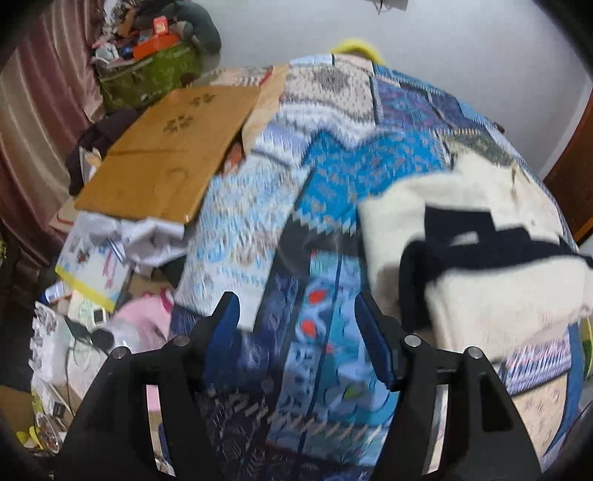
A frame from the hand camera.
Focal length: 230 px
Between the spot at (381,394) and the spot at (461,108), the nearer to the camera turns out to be the spot at (381,394).
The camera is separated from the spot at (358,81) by 47.5cm.
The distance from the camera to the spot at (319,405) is 14.1cm.
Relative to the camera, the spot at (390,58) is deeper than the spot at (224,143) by 58.2cm.
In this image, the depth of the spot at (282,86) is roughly 46.9cm.
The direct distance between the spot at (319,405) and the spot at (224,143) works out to 43.0cm.
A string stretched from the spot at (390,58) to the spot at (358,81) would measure 94.8cm.
